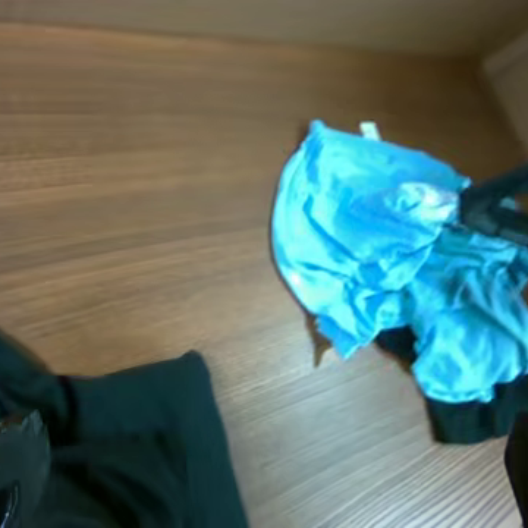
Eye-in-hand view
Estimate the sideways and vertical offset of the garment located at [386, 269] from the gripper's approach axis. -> 109 mm to the right, 148 mm down
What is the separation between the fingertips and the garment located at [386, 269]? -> 412 mm
